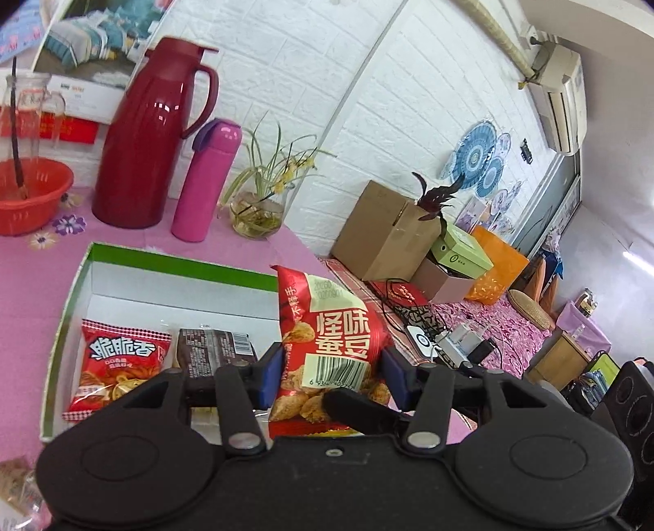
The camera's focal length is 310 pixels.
the point at 536,368 distance to camera (centimeters): 208.3
camera distance the point at 506,255 minus the point at 395,126 (centimeters): 39.7
more distant: the point at 270,25 or the point at 474,395: point at 270,25
Distance (the point at 395,126, the point at 270,25) (centimeters): 43.6
the point at 94,302 z-depth (centimeters): 25.1
estimated depth of the point at 339,332 (centimeters): 14.3
the point at 94,302 → the point at 506,255 length (centimeters): 132.5
